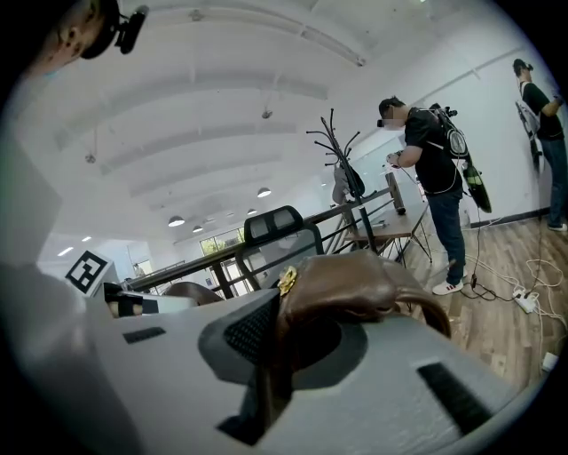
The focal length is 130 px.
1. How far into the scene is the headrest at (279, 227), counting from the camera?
Maybe 31.6 in.
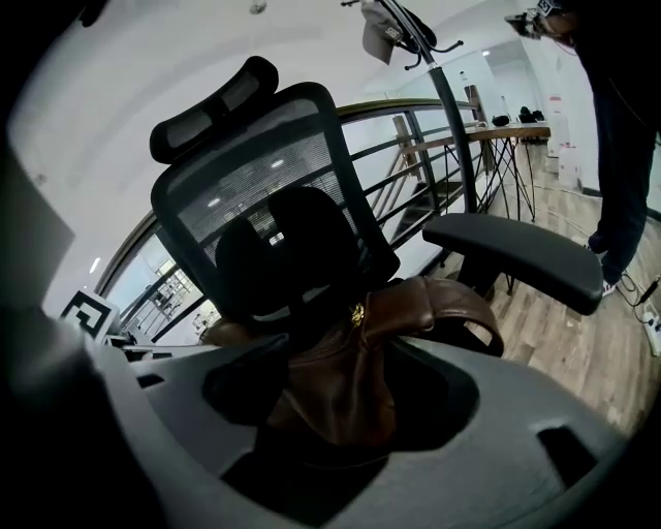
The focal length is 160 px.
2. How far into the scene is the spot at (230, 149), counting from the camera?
Maybe 10.7 in.
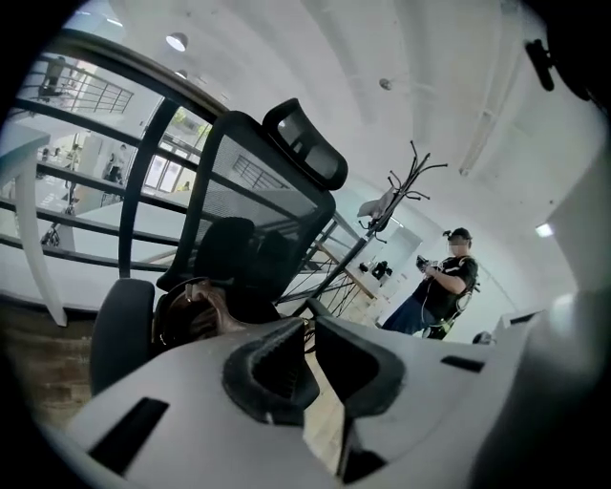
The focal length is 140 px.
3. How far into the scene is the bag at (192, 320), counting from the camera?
Maybe 10.4 in.
